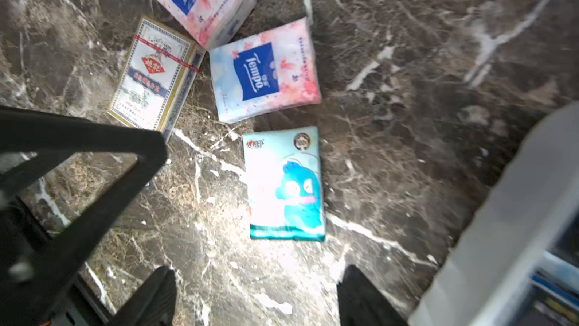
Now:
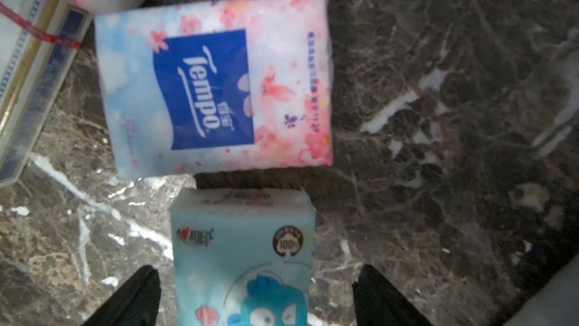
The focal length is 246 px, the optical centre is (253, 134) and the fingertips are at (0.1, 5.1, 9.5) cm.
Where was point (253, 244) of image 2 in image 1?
[283, 144]
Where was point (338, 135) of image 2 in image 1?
[333, 94]
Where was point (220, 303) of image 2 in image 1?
[270, 181]
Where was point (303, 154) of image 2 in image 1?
[303, 93]
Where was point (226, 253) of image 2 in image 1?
[270, 151]
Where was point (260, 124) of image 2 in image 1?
[281, 81]
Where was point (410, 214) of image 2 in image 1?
[389, 138]
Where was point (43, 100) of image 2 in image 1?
[182, 98]
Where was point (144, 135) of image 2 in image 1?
[230, 96]
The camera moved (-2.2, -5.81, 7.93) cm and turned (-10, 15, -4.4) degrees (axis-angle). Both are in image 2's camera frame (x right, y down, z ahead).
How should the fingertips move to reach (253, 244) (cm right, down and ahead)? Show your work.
Match in image 1: (283, 144)
Lens distortion: small
Corrected for the turn = (283, 144) rotated by (10, -15, 4.4) degrees = (219, 100)
Shift in y = 100 − 244 = -144 px
Pixels from centre = 100 − 134 = -34 px
Depth = (focal length × move down − pixels from centre × move ahead) ÷ shift = (246 × (-5.81) − (-34) × 7.93) ÷ (-144) = (-1429.26 − (-269.62)) ÷ (-144) = -1159.64 ÷ (-144) = 8.1 cm
Right of the camera ≈ 0.0 cm
Down from the camera ≈ 3.4 cm
Offset = (right, down, depth) − fingertips = (0.0, 3.4, 8.1) − (0.1, 5.1, 9.5) = (-0.1, -1.7, -1.4) cm
Between the fingers? no
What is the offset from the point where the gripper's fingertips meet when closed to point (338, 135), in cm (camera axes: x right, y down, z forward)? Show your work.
Match in image 1: (333, 94)
Lens distortion: small
Corrected for the turn = (333, 94) rotated by (10, -15, 4.4) degrees = (272, 55)
Shift in y = 55 − 135 = -80 px
Pixels from centre = 55 − 134 = -79 px
Depth = (focal length × move down − pixels from centre × move ahead) ÷ shift = (246 × (-5.81) − (-79) × 7.93) ÷ (-80) = (-1429.26 − (-626.47)) ÷ (-80) = -802.79 ÷ (-80) = 10.0 cm
Right of the camera = (x − centre x) × depth ÷ focal length = (338 − 253) × 10.0 ÷ 246 = 3.5 cm
Down from the camera = (y − centre y) × depth ÷ focal length = (135 − 134) × 10.0 ÷ 246 = 0.0 cm
Offset = (right, down, depth) − fingertips = (3.5, 0.0, 10.0) − (0.1, 5.1, 9.5) = (3.4, -5.1, 0.5) cm
Between the fingers? no
